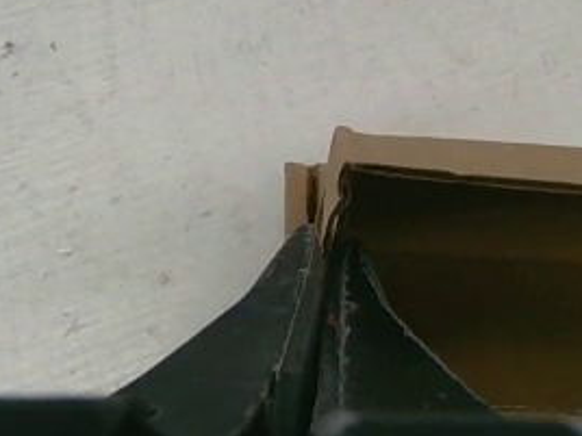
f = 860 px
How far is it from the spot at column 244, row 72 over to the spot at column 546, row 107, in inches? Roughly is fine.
about 3 inches

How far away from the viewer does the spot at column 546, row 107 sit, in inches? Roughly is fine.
about 10 inches

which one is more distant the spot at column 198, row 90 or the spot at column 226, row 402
the spot at column 198, row 90

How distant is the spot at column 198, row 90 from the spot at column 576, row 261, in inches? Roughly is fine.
about 4 inches

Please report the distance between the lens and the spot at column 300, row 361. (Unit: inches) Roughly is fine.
about 4 inches

